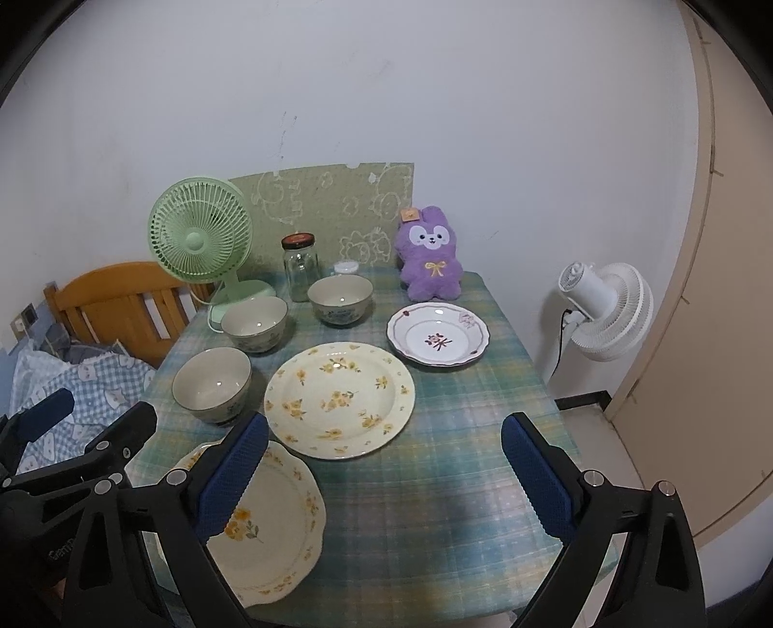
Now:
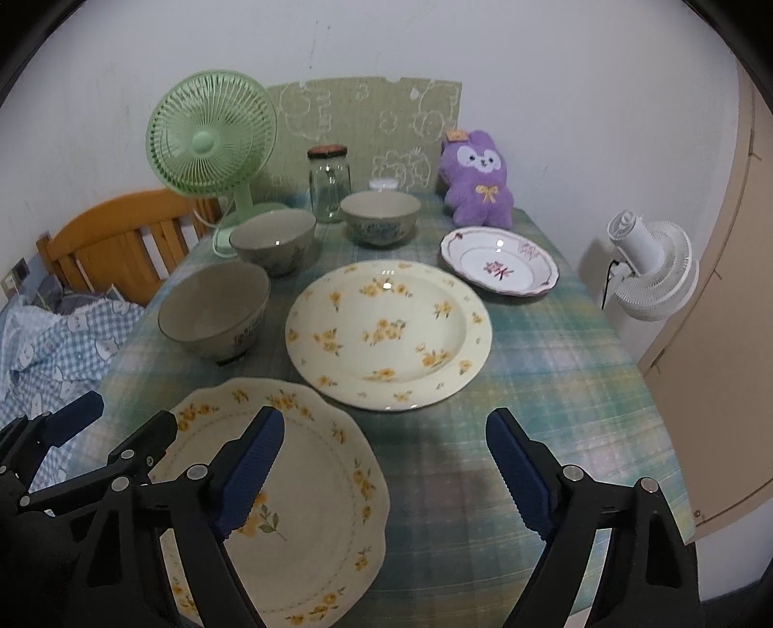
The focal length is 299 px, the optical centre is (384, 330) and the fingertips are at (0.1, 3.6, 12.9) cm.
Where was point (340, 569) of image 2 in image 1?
[295, 561]
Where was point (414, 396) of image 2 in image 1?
[348, 450]
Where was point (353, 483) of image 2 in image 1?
[305, 505]
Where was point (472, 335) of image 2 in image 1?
[398, 404]
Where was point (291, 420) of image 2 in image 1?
[267, 464]
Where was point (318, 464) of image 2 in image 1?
[285, 494]
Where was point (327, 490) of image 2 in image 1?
[290, 510]
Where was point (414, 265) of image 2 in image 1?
[362, 346]
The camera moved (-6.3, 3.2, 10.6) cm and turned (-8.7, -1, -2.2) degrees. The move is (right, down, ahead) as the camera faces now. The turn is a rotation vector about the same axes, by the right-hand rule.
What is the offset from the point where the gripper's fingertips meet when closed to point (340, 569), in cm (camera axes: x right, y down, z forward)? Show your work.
Same point in image 1: (295, 561)
Lens distortion: too large to triangulate
Estimated depth ≈ 14.6 cm
Right of the camera ≈ -2.9 cm
Down from the camera ≈ 15.5 cm
From the fingertips = (right, down, depth) − fingertips = (-2.9, 15.5, 14.6) − (0.1, 3.6, 12.9) = (-3.0, 11.9, 1.7) cm
Between the fingers? no
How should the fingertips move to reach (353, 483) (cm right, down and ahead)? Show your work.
Same point in image 1: (305, 505)
Lens distortion: too large to triangulate
Estimated depth ≈ 19.0 cm
Right of the camera ≈ -2.2 cm
Down from the camera ≈ 10.7 cm
From the fingertips = (right, down, depth) − fingertips = (-2.2, 10.7, 19.0) − (0.1, 3.6, 12.9) = (-2.3, 7.1, 6.1) cm
Between the fingers? no
